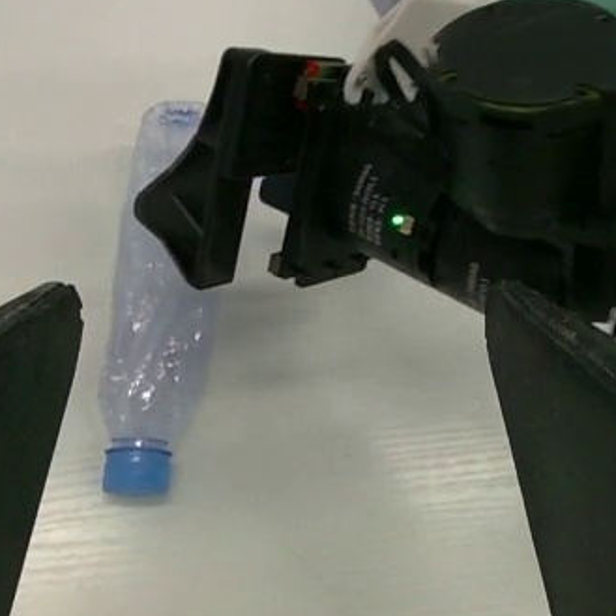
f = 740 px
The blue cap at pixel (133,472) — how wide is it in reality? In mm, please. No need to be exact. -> Approx. 22 mm
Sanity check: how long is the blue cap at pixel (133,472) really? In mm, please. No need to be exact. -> Approx. 32 mm
